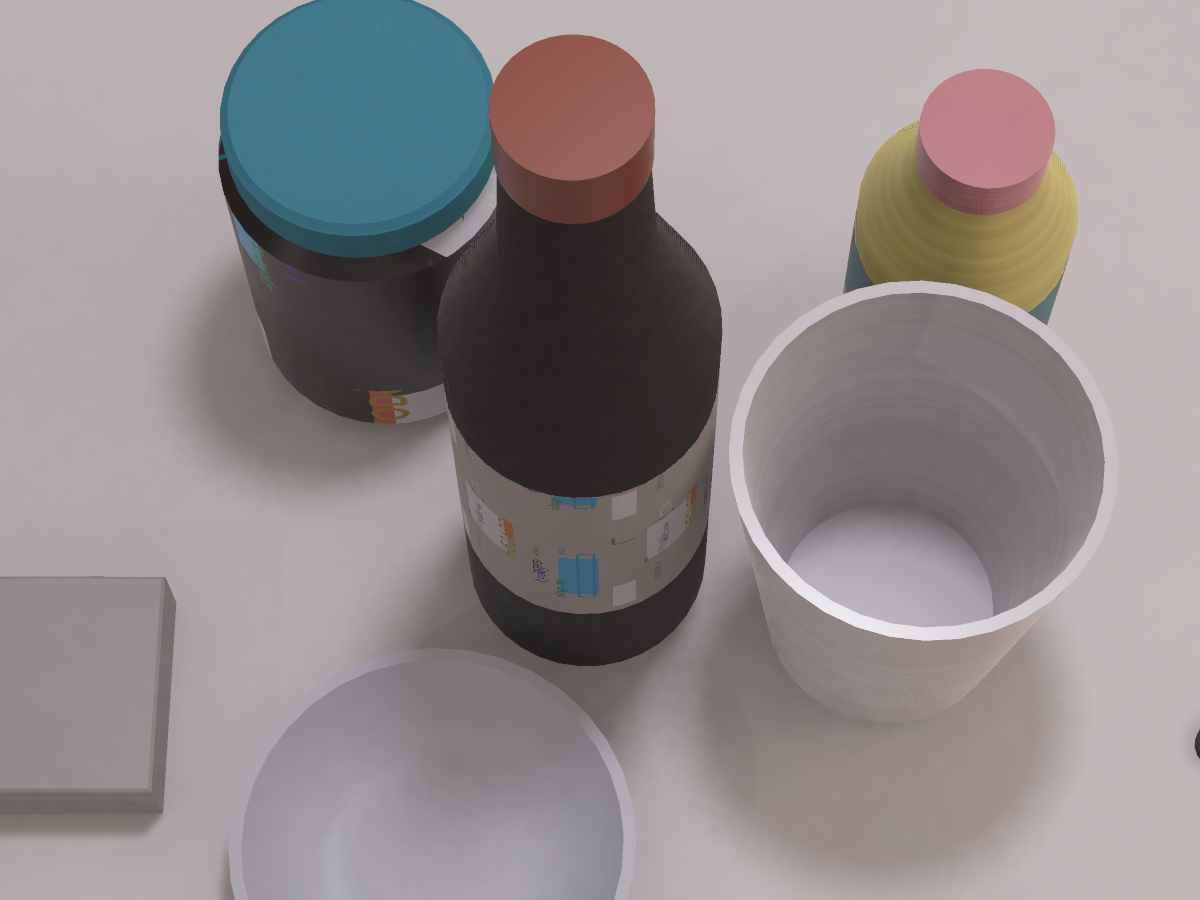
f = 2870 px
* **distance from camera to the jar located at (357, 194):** 64.8 centimeters
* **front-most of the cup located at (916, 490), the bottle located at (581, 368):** The bottle
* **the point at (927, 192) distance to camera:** 64.7 centimeters
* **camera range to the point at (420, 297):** 67.5 centimeters
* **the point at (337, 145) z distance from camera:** 65.2 centimeters
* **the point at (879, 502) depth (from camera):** 73.0 centimeters
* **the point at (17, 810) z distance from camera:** 70.3 centimeters
